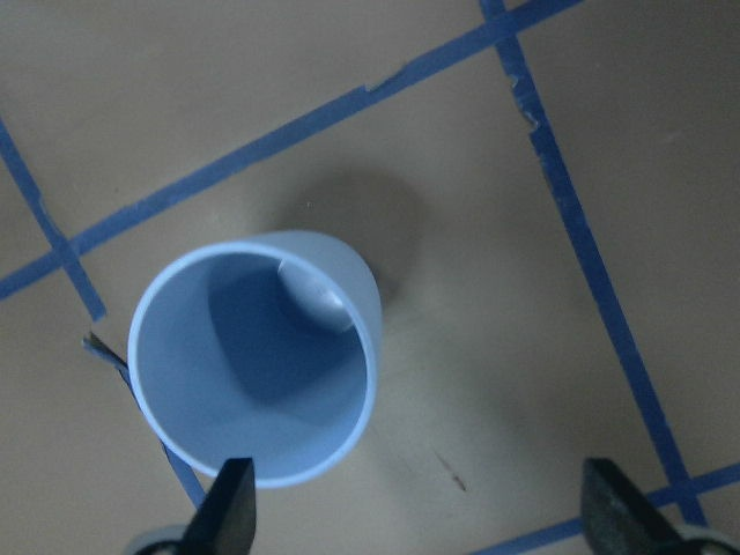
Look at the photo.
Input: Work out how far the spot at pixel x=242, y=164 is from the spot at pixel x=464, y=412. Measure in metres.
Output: It's about 0.159 metres.
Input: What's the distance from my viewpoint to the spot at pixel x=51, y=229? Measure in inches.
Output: The camera is 10.7 inches from the spot at pixel x=51, y=229.
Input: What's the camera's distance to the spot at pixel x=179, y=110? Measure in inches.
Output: It's roughly 9.9 inches from the lens.
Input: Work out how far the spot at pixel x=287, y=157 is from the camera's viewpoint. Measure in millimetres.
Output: The depth is 250 millimetres.
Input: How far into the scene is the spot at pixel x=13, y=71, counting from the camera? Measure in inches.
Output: I'd say 10.2 inches.
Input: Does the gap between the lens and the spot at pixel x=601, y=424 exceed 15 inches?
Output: no
